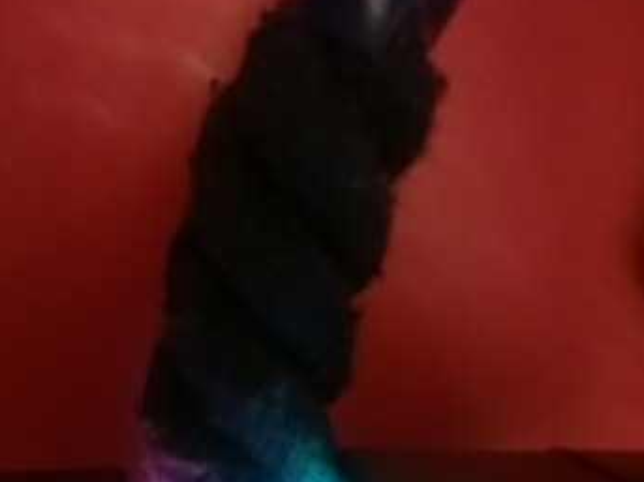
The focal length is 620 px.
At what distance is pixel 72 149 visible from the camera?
0.074 meters

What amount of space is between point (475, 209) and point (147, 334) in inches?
1.80

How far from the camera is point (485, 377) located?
0.088 m

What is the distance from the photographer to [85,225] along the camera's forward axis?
0.248ft

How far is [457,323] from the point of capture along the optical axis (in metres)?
0.086

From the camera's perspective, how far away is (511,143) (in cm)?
8.4

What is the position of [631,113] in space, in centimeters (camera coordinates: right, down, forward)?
(4.0, -1.7, 8.7)

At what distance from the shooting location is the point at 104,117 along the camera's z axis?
7.4 centimetres

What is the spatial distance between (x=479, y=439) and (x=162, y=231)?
0.053 m

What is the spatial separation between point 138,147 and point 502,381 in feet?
0.191

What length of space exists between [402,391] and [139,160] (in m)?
0.047

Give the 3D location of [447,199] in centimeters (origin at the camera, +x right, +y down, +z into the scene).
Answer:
(1.6, -0.5, 8.4)

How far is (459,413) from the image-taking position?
0.088 m

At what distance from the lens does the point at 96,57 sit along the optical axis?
0.073 metres

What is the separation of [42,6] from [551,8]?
0.063 meters

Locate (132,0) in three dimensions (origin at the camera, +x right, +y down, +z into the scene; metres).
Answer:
(-0.022, -0.029, 0.073)

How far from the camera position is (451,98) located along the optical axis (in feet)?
0.269
